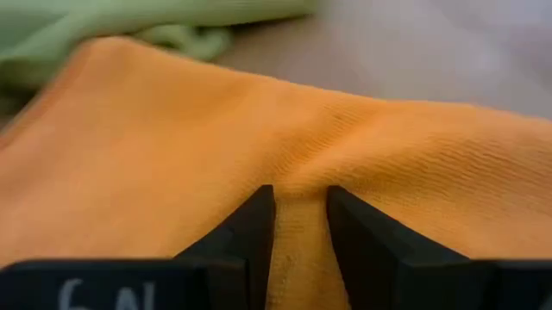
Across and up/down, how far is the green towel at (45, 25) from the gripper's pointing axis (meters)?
left: 0.13 meters, up: 0.07 meters
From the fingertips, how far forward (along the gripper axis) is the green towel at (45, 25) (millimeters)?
63 millimeters
